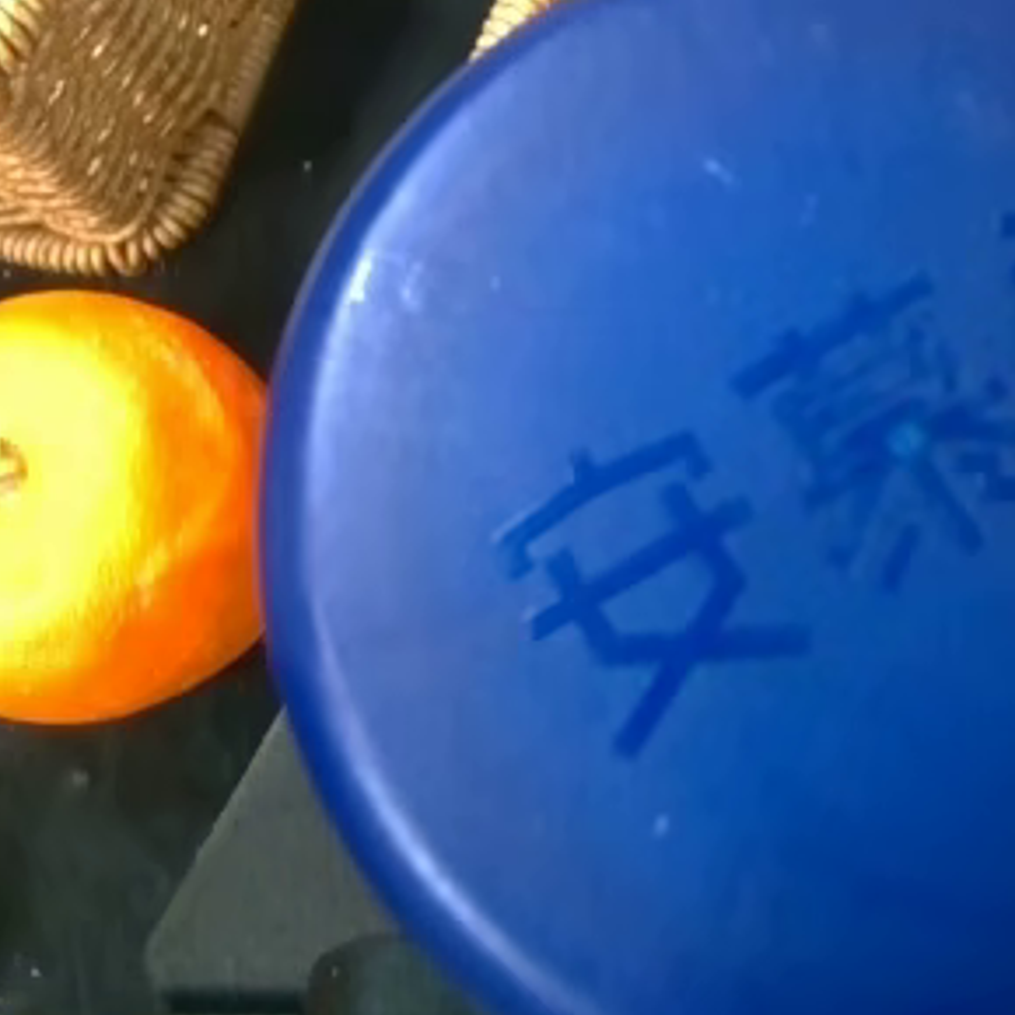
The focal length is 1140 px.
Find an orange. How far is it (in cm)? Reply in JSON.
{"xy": [43, 512], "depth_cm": 17.7}
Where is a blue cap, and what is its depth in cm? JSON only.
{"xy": [722, 782], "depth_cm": 5.3}
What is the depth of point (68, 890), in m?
0.21
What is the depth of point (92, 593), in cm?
17.7
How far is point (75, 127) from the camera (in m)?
0.21
